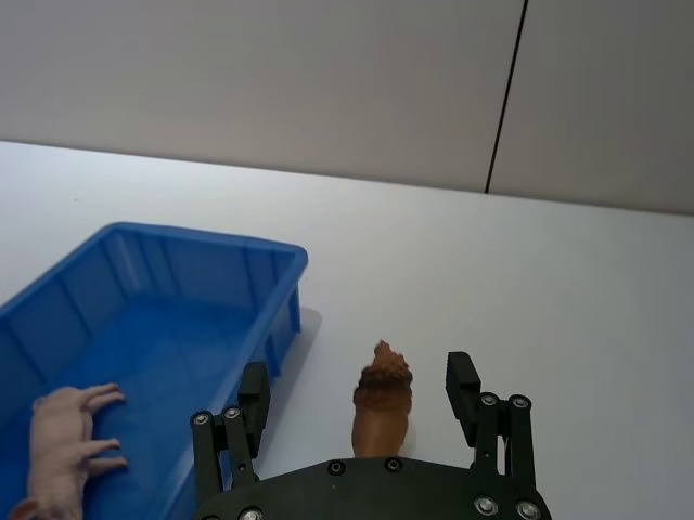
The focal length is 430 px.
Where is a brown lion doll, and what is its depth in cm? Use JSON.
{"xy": [382, 402], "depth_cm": 24.0}
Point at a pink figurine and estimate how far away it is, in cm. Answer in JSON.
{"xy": [66, 449], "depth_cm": 24.3}
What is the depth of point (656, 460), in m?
0.266
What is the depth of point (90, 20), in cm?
53.5
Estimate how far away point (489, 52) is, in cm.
45.1
